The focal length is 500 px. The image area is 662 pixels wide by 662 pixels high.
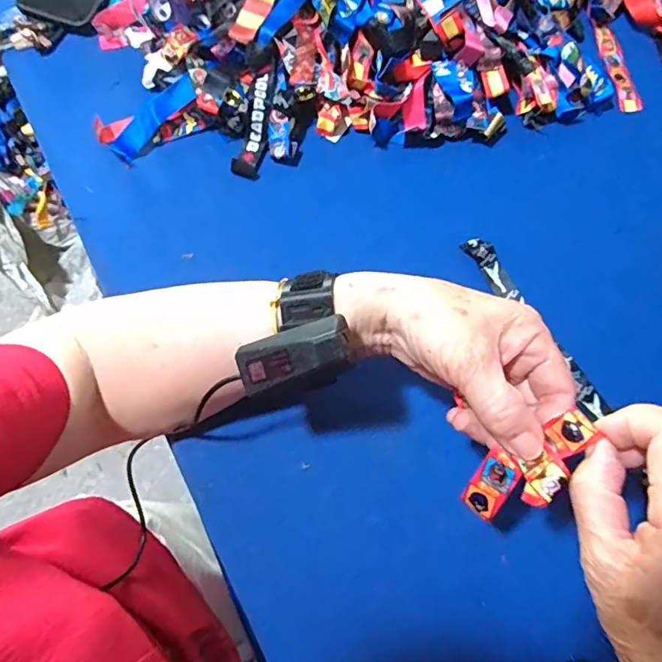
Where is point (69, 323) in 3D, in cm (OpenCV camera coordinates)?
(-17.0, -0.6, 34.5)

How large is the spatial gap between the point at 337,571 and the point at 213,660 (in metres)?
0.123

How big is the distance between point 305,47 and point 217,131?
111 mm

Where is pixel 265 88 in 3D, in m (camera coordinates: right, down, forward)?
(-0.058, -0.218, 0.443)

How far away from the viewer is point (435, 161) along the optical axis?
1.493 feet

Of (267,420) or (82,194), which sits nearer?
(267,420)

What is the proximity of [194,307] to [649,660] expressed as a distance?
0.987ft

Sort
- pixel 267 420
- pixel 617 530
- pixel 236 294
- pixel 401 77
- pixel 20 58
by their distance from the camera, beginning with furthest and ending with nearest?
pixel 20 58 → pixel 401 77 → pixel 267 420 → pixel 236 294 → pixel 617 530

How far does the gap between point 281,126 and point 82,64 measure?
221mm

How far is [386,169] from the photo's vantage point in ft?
1.499

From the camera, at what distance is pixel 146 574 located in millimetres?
423

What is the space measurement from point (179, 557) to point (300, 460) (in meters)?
0.169

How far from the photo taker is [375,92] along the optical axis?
0.442m

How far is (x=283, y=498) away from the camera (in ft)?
1.226

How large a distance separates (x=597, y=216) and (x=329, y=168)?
258 mm

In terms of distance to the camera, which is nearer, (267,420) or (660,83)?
(267,420)

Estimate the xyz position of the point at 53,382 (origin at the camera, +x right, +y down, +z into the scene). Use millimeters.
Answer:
(-163, 29, 314)

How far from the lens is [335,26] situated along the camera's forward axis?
1.432ft

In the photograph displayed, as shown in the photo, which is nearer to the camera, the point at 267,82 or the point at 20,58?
the point at 267,82

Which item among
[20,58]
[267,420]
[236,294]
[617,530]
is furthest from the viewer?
[20,58]

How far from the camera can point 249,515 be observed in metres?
0.372

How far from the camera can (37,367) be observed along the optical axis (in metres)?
0.313

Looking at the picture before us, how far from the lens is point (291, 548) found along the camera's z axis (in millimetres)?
368
